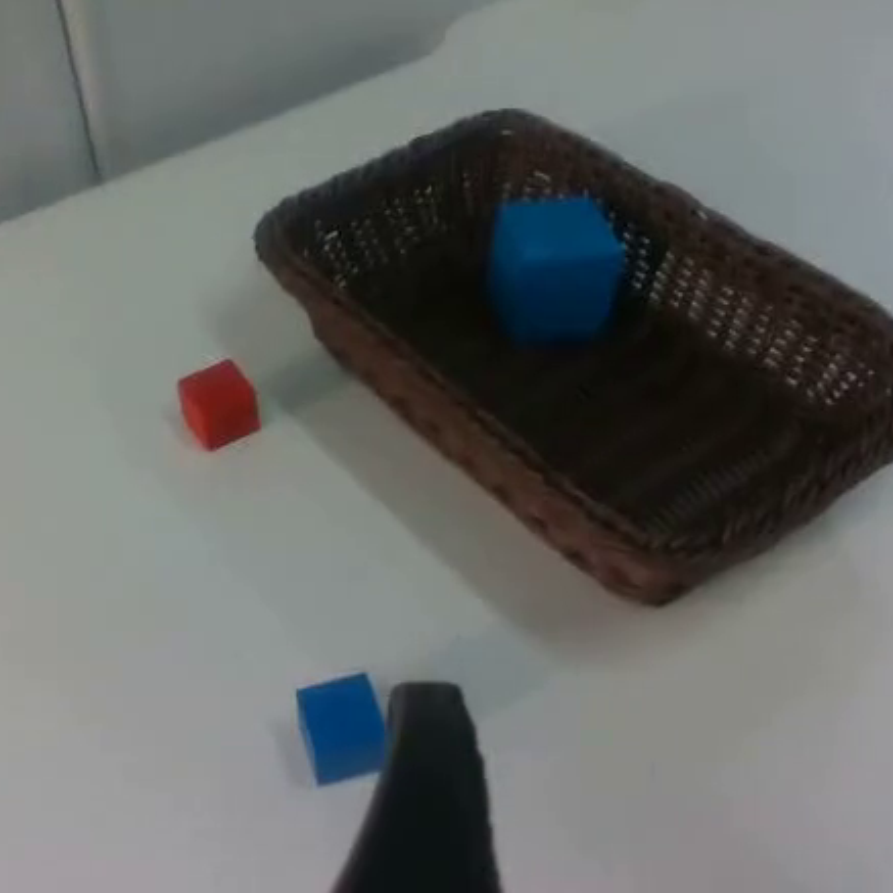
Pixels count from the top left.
> Where along the depth axis is the small blue cube near x=556, y=250, counting from the camera? Round it. Answer in a sentence.
The estimated depth of the small blue cube near x=556, y=250 from the camera is 0.59 m.
> How much is the width of the small blue cube near x=556, y=250? Round it. Answer in a sentence.
The width of the small blue cube near x=556, y=250 is 0.06 m.
> Is the small blue block near x=342, y=724 or the basket the nearer one? Answer in a sentence.
Of the two, the small blue block near x=342, y=724 and the basket, the one nearest the camera is the small blue block.
